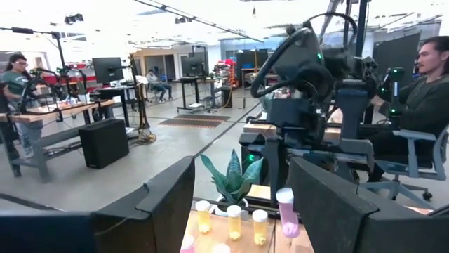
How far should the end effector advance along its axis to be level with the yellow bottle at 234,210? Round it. 10 inches
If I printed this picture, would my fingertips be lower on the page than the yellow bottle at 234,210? no
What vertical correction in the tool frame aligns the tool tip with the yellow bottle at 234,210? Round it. 9 inches down
